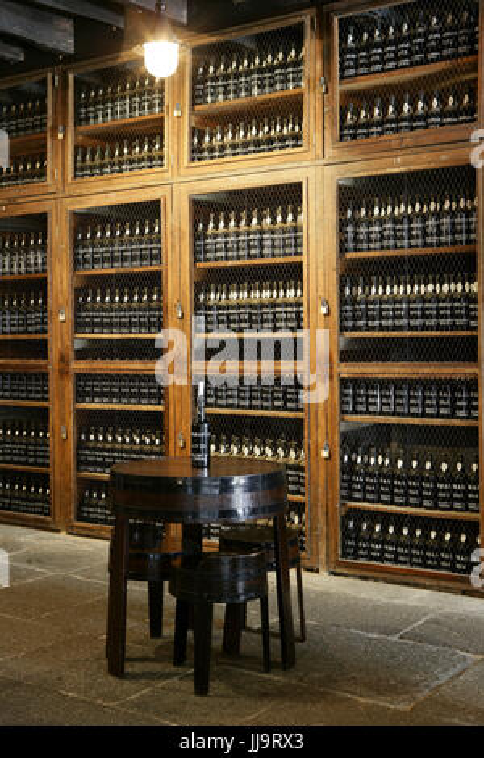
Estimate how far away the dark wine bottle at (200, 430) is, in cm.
354.9
